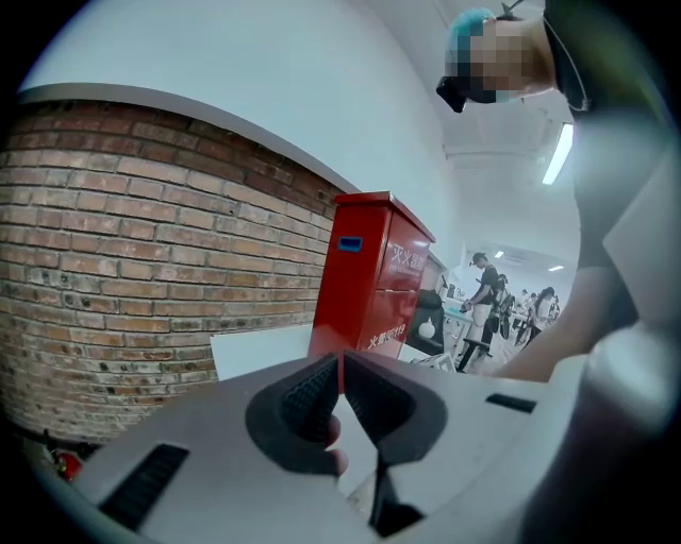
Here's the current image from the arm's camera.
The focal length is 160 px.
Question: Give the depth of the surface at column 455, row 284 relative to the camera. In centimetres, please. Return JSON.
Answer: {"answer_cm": 385.5}

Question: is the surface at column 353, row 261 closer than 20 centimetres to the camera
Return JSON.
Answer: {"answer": false}

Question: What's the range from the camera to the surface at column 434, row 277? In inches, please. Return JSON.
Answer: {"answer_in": 111.7}

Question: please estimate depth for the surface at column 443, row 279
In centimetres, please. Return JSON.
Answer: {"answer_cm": 298.6}

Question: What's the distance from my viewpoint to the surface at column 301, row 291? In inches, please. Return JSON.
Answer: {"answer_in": 29.2}

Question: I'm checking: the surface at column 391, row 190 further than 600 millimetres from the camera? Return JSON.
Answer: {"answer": true}

